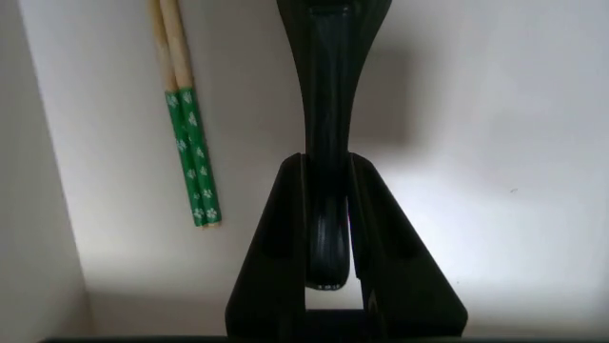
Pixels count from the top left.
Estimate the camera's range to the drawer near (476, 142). ~6in
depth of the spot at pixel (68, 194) ~7in
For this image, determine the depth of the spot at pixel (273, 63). ~6in
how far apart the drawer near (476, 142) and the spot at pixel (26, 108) ~9in
